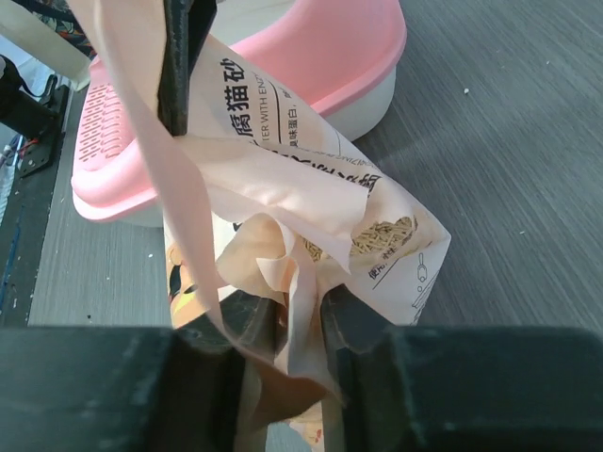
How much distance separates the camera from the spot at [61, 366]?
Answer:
0.032m
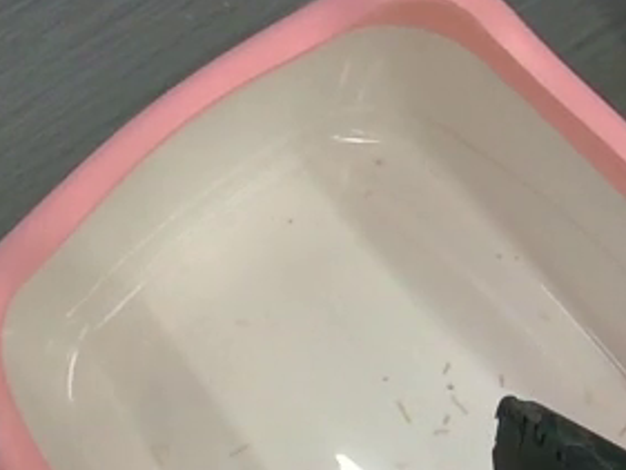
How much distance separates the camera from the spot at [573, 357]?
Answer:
0.433m
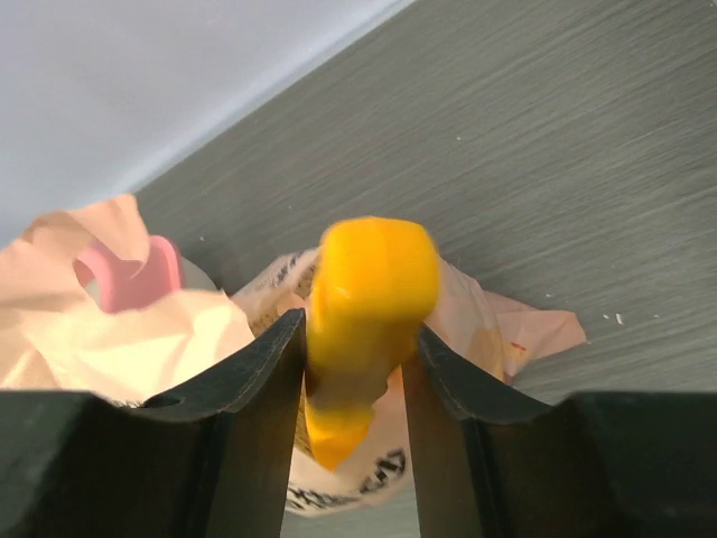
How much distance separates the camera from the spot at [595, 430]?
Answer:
0.033m
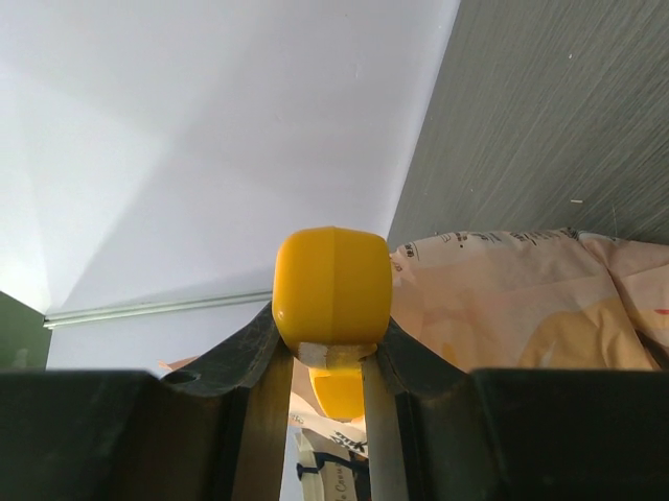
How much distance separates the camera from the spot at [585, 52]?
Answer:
0.279m
